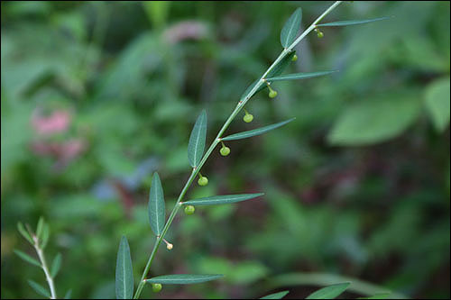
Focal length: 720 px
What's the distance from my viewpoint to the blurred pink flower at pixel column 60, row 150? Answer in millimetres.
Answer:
438 mm
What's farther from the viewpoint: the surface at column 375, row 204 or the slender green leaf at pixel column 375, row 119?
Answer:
The surface at column 375, row 204
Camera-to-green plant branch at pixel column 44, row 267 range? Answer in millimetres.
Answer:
240 mm
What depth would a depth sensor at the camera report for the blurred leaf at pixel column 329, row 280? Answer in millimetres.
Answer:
356 mm
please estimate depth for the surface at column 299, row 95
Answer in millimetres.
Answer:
549 mm
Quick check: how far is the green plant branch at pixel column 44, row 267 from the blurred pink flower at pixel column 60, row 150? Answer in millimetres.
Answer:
206 mm
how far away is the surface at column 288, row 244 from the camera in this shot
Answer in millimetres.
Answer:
416 mm
